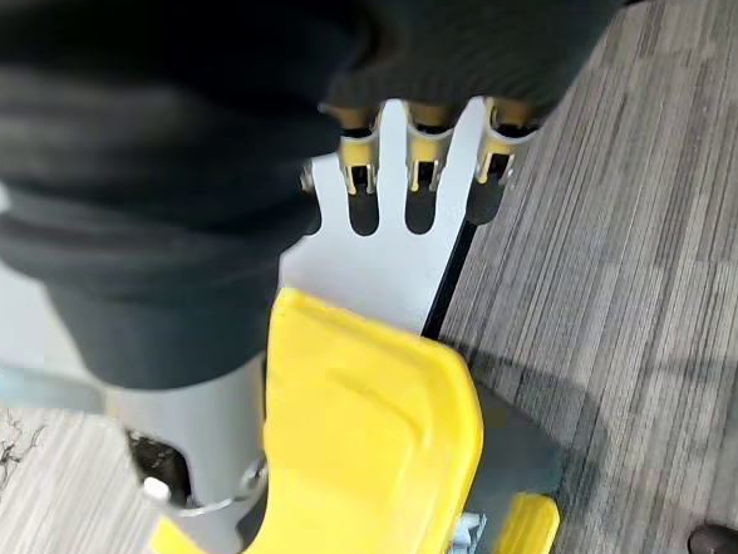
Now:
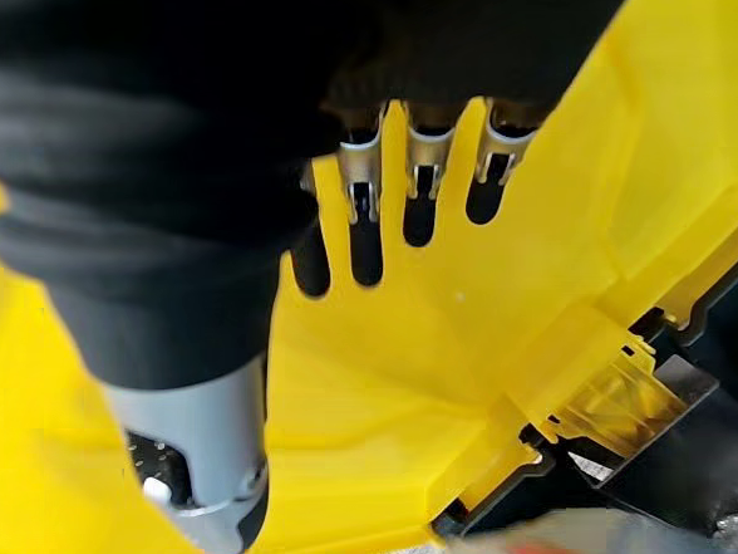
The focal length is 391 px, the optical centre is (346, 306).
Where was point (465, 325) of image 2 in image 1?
hidden
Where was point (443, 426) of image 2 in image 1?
hidden
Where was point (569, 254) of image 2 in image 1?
hidden
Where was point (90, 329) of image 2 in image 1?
on the gripper
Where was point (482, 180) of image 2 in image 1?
on the gripper
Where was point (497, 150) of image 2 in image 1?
on the gripper
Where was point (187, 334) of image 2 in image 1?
on the gripper
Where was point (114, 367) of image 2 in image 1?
on the gripper
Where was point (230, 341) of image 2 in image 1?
on the gripper
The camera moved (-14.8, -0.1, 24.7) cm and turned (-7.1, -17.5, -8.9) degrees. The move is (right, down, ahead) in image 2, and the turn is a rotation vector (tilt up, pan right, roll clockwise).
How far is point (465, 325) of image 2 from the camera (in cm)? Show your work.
Same point in image 1: hidden, so can't triangulate
Depth by eye ~ 23.8 cm
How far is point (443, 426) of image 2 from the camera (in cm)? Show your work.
Same point in image 1: hidden, so can't triangulate
Depth by eye ~ 28.1 cm
